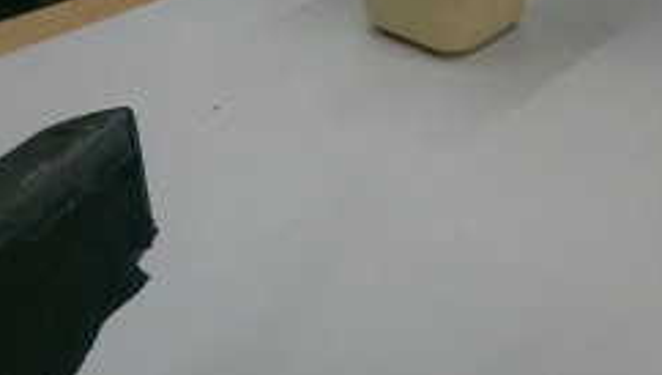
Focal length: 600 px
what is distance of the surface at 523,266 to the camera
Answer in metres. 0.221
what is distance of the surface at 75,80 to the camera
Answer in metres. 0.347
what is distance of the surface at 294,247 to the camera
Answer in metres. 0.237
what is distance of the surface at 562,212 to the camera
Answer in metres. 0.241
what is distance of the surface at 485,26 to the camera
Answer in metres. 0.333
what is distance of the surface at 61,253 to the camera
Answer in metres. 0.072
